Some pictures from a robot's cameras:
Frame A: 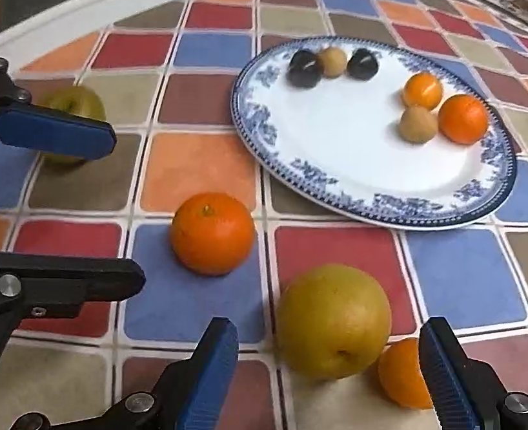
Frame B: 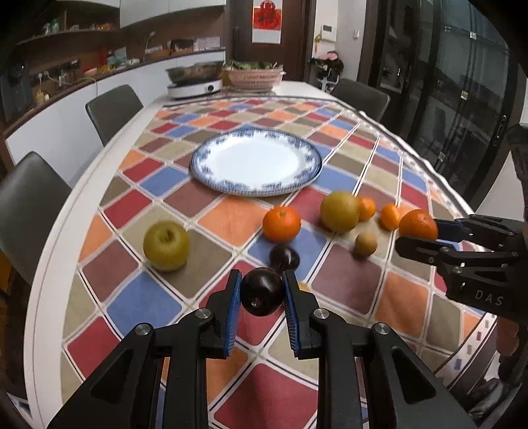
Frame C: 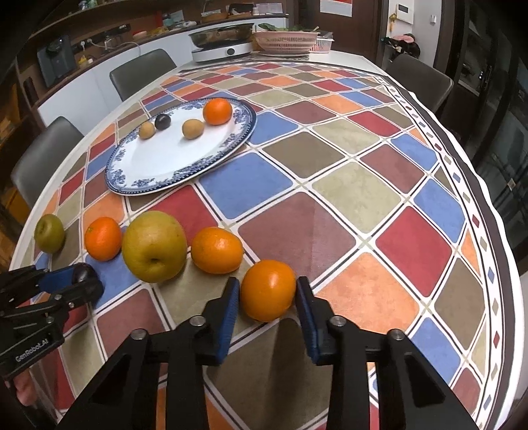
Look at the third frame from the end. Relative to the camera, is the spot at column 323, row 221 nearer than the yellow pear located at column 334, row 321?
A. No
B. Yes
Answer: A
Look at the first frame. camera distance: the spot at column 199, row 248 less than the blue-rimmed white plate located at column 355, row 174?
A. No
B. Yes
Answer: B
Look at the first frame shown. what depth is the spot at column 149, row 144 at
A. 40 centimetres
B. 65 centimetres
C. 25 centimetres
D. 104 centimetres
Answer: C
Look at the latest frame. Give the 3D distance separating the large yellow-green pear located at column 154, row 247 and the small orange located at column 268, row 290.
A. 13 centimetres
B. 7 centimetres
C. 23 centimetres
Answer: B
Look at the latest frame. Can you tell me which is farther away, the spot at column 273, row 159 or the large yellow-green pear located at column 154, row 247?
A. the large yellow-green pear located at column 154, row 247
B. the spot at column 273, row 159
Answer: B
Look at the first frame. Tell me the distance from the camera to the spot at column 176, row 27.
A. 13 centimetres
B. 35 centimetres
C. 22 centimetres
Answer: B
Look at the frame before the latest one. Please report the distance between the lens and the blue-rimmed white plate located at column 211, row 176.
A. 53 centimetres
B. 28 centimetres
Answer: B
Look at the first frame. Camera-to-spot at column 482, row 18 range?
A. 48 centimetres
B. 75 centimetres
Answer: A
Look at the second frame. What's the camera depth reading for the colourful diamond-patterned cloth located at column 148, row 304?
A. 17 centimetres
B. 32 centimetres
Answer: A
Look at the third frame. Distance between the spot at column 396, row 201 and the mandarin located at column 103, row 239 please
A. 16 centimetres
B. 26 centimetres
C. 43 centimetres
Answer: B
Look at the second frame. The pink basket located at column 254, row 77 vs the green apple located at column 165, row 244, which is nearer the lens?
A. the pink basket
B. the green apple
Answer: B
